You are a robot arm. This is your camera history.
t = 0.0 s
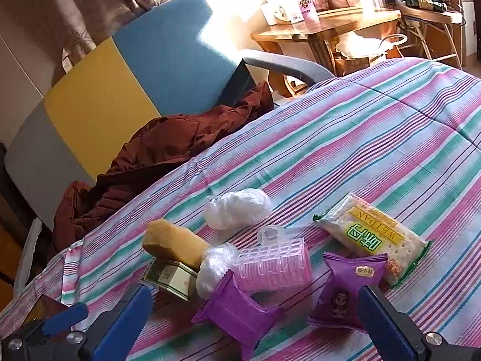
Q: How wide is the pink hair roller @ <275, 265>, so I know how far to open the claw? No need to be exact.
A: 0.07 metres
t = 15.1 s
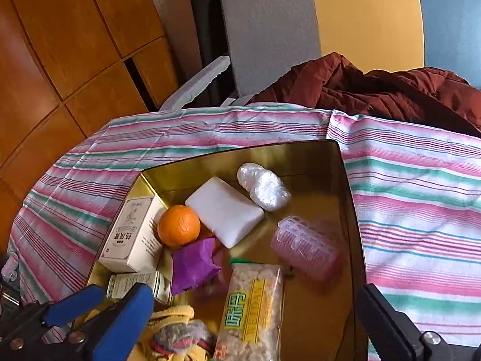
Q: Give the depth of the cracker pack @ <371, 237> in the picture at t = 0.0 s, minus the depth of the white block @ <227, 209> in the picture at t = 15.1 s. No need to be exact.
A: -0.09 metres
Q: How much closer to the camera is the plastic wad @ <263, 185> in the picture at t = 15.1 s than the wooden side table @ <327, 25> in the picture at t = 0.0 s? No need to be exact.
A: 0.40 metres
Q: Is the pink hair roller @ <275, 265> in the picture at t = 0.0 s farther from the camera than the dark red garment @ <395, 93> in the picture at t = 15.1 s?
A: no
